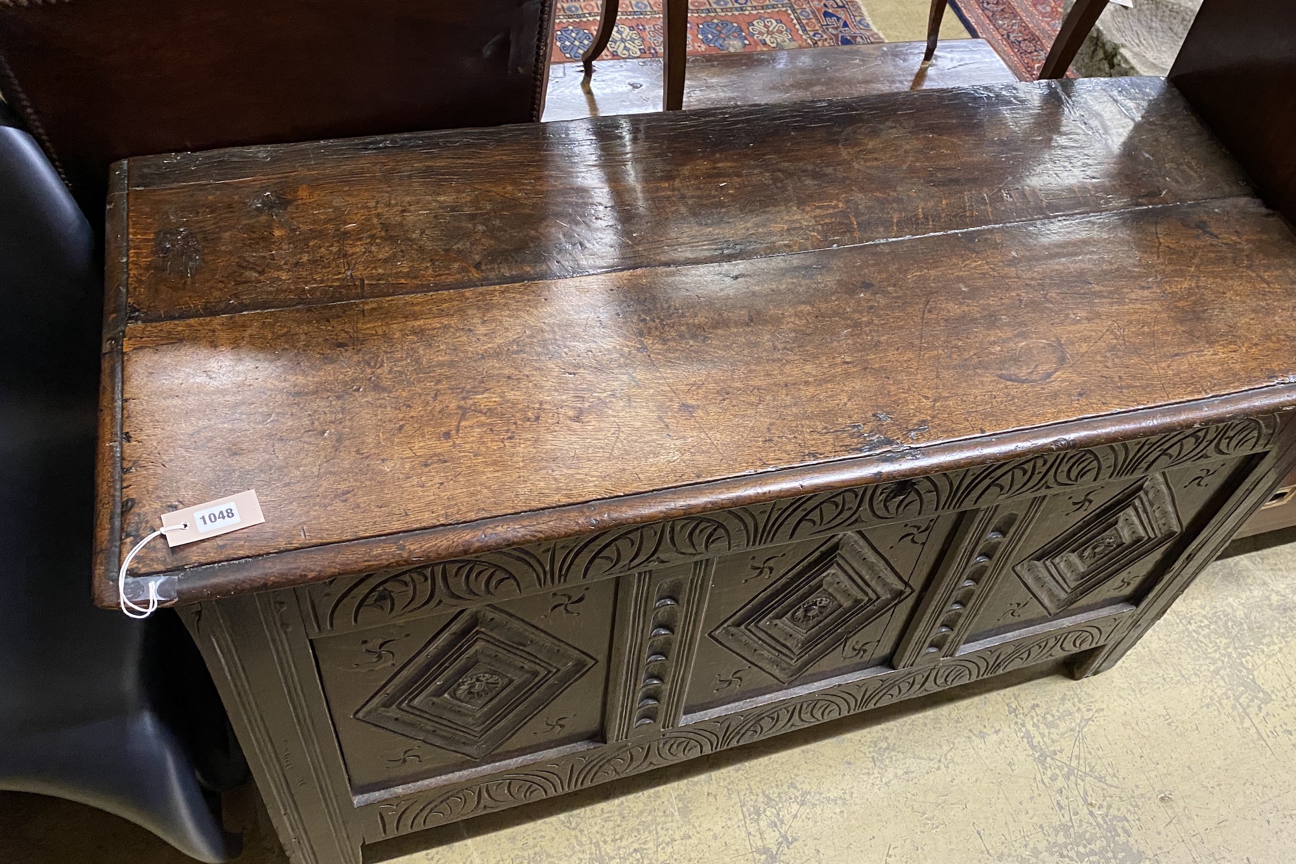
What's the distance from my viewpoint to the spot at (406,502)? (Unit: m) Roughly 1.11 m from the viewpoint.
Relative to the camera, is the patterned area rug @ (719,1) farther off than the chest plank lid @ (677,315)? Yes
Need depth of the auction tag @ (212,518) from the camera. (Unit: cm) Its depth is about 107 cm.
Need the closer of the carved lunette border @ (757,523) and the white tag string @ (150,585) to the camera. The white tag string is in front.
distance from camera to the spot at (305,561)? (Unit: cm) I'd estimate 107 cm.
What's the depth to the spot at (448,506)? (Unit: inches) Maybe 44 in.
